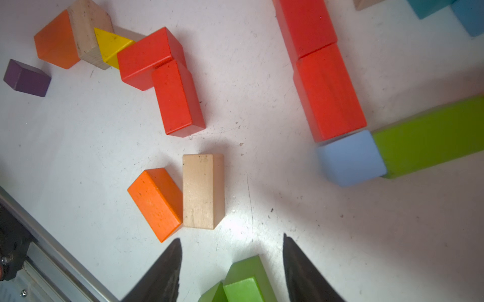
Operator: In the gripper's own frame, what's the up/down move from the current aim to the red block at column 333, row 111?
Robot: Up 5.8 cm
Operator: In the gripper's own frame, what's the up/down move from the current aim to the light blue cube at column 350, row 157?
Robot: Up 3.2 cm
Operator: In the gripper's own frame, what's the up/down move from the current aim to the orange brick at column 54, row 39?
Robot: Up 10.8 cm
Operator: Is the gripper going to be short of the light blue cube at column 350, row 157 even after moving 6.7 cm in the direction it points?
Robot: No
